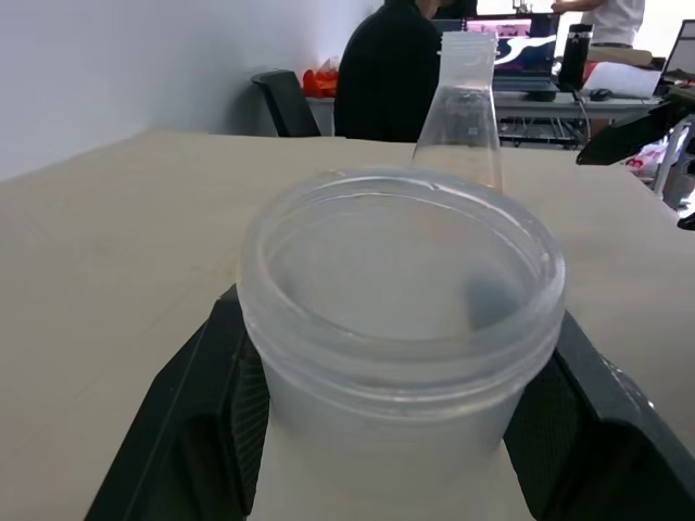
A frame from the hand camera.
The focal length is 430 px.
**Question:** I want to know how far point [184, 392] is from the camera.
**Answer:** That's 0.060 metres.

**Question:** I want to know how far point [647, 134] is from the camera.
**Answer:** That's 0.252 metres.

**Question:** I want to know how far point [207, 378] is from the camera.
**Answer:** That's 0.061 metres.

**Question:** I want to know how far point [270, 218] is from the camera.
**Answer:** That's 0.079 metres.

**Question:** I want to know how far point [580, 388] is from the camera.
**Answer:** That's 0.060 metres.

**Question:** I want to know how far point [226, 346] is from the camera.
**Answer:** That's 0.066 metres.

